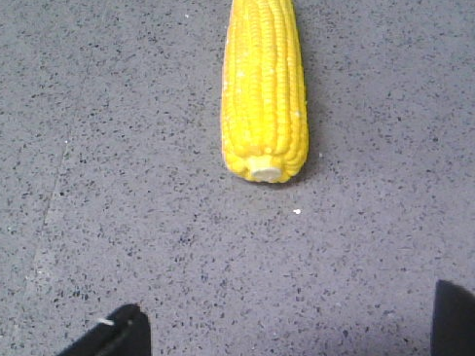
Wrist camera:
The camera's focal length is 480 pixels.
the corn lateral side - left
estimated depth of the corn - 0.273 m
